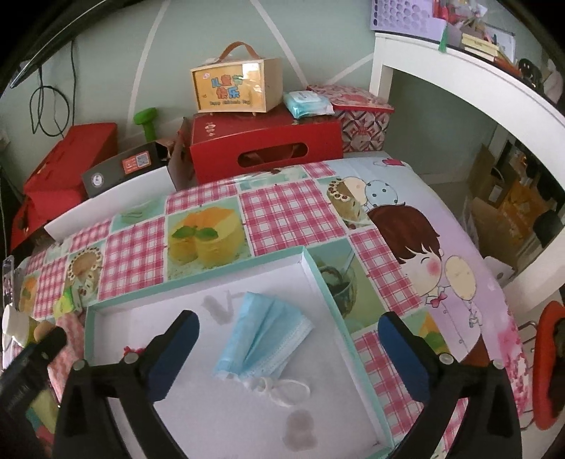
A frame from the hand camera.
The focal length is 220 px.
Operator: Let me check the distance from point (280, 267) to point (205, 374). Give it in cm.
Robot: 14.4
Operator: Need depth of point (109, 270) from the camera. Give it in cm.
Robot: 24.8
Operator: which is deeper point (293, 64) or point (341, 403)
Robot: point (293, 64)
